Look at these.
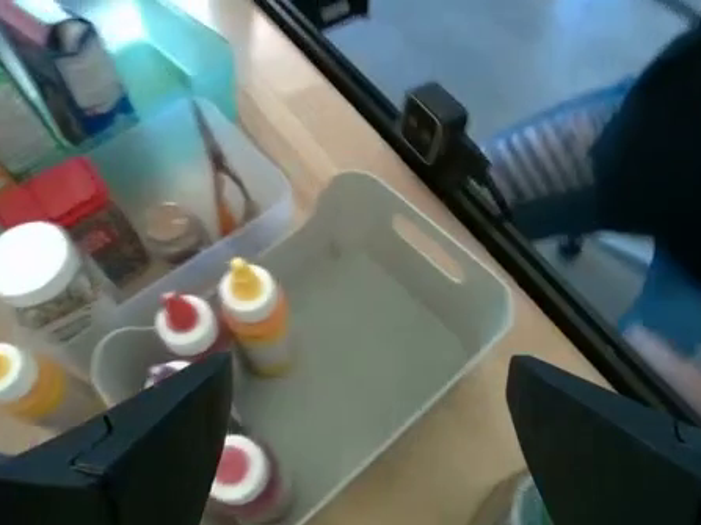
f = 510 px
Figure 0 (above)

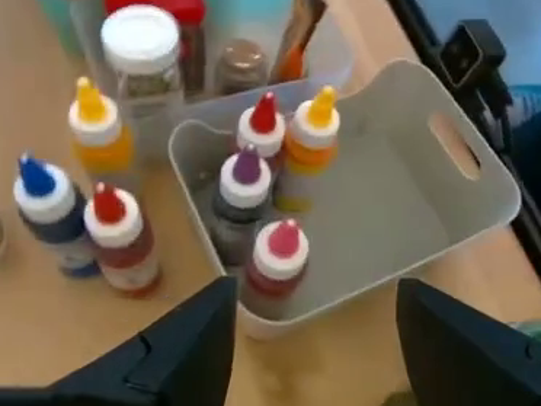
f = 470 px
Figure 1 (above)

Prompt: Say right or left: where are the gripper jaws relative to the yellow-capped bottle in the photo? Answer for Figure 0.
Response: right

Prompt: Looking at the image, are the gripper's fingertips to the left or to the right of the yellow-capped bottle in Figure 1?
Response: right

